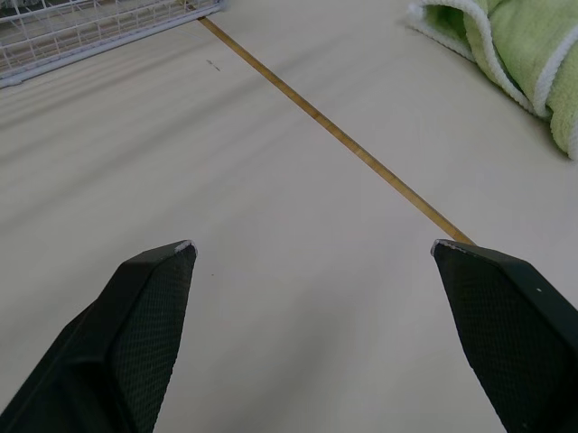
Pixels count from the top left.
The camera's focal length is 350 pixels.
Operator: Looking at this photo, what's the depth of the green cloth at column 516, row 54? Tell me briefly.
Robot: 28.6 centimetres, roughly.
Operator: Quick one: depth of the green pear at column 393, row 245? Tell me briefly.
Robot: I don't see the green pear anywhere in the frame.
